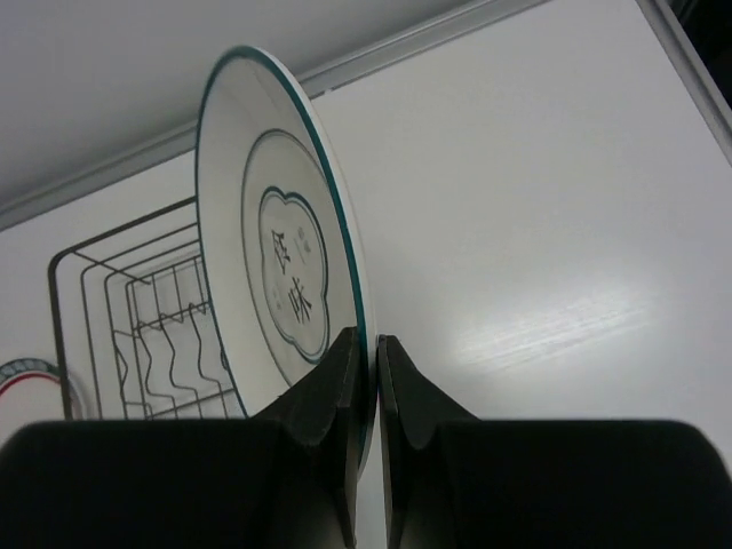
Distance (the surface at (41, 109), the surface at (244, 265)) - 49.1 cm
the surface at (633, 90) compared to the surface at (244, 265), nearer - the surface at (244, 265)
camera proximity the surface at (683, 301) vs the surface at (150, 278) - the surface at (683, 301)
the surface at (482, 108) observed depth - 54.3 cm
more distant: the surface at (709, 246) or the surface at (41, 109) - the surface at (41, 109)
line length the surface at (633, 90) to the surface at (683, 301) - 24.5 cm
